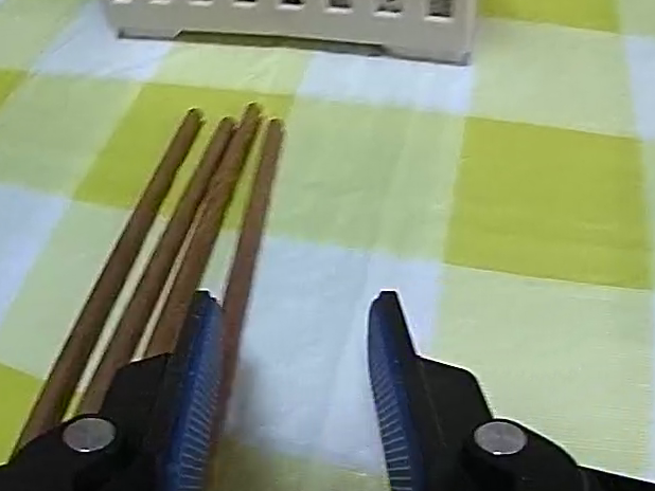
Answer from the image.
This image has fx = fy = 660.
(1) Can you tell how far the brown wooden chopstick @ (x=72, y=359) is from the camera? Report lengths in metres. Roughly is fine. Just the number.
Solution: 0.16
